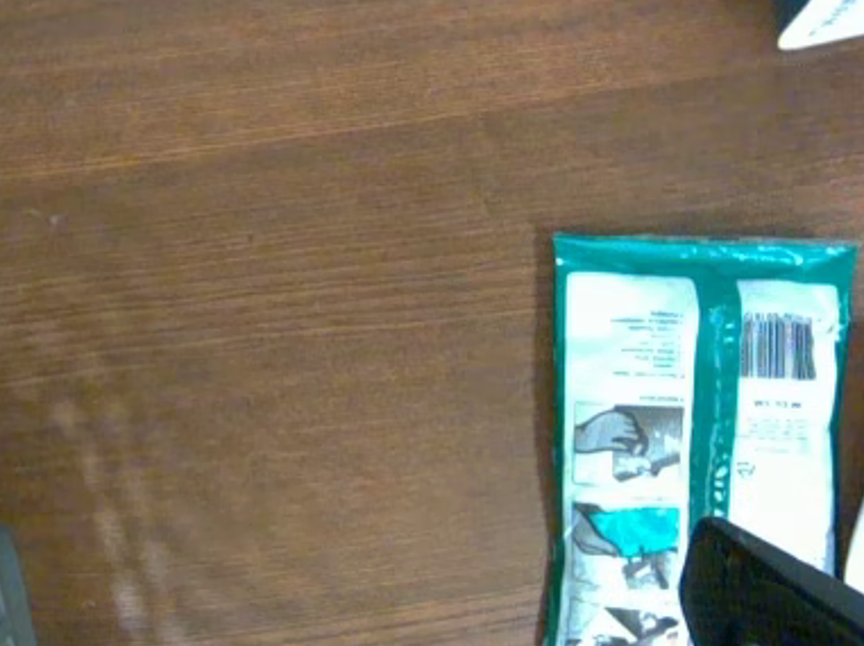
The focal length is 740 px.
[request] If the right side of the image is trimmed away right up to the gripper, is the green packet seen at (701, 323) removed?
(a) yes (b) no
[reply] a
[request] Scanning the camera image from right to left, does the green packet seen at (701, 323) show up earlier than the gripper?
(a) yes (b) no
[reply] a
